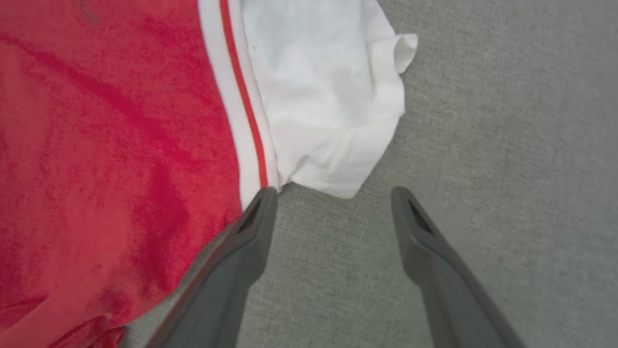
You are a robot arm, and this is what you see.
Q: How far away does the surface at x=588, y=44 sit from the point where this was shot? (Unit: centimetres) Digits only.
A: 17.6
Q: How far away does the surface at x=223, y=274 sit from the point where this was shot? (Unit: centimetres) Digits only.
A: 7.5
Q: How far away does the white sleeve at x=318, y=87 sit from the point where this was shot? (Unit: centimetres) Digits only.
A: 12.6
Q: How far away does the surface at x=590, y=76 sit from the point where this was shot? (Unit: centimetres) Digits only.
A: 17.0
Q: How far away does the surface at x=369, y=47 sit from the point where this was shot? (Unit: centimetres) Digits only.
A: 14.2
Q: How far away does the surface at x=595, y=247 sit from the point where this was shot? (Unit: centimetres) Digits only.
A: 15.1
